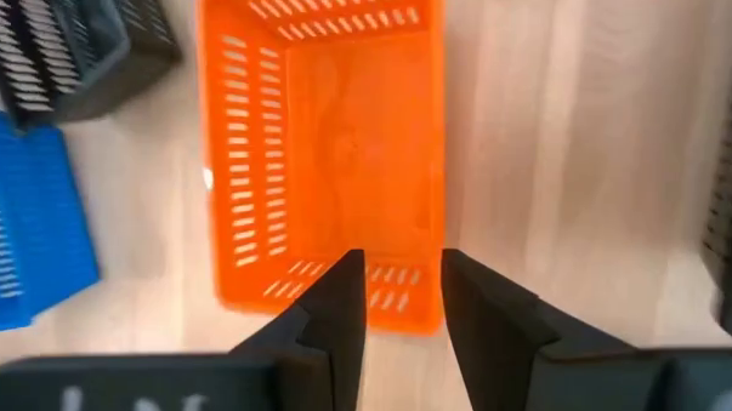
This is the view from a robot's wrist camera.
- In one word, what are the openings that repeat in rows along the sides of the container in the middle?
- Slots
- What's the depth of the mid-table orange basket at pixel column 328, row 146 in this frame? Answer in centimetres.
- 21.9 cm.
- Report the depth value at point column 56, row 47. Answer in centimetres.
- 26.4 cm.
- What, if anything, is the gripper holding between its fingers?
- The gripper isn't holding anything between its fingers.
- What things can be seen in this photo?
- An orange basket, a blue basket, dark slotted containers and a black two-fingered gripper are in view over a light wooden surface.
